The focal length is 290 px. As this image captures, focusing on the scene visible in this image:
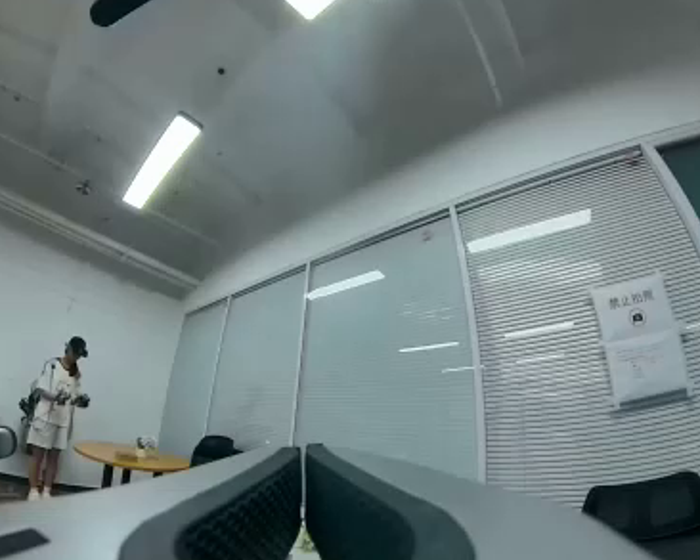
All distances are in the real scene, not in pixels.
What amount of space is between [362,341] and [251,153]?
7.551 ft

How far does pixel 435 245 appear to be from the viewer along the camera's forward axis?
166.4cm

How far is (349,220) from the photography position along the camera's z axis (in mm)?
2191

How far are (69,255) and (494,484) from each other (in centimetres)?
438.5

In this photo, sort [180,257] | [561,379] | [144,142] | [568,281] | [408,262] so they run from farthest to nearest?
[180,257] → [144,142] → [408,262] → [568,281] → [561,379]

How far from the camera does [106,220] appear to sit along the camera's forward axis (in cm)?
312.8

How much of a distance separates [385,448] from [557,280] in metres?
1.129

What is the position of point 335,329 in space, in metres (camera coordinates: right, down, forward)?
(-0.088, 0.318, 1.831)

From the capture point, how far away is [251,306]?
8.250 ft

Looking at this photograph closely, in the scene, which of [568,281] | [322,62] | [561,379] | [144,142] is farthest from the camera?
[144,142]

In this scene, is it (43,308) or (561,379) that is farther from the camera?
(43,308)

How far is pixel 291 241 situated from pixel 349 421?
1.622 m

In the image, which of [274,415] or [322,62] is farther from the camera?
[322,62]

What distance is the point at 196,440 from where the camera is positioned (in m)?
2.201

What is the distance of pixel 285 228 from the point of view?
8.801 feet

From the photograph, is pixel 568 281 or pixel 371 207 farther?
pixel 371 207

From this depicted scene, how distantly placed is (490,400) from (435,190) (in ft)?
4.157

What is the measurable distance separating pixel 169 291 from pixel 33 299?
1715 mm

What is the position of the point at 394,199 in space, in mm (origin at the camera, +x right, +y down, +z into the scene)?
(315, -554, 1996)

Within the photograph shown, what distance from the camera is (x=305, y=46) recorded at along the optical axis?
6.449ft

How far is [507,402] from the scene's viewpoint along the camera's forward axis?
1.115 metres

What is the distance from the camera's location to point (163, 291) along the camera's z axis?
11.070 ft

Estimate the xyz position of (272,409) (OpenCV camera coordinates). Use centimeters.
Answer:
(-52.5, 91.2, 184.2)
